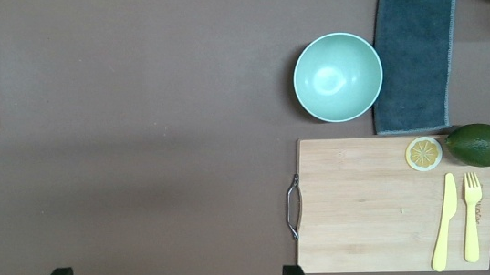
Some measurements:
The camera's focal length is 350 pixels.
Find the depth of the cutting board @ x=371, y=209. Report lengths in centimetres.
59.7 centimeters.
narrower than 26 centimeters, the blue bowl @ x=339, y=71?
Yes.
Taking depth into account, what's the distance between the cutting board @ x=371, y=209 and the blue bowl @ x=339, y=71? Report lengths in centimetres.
24.1 centimeters.
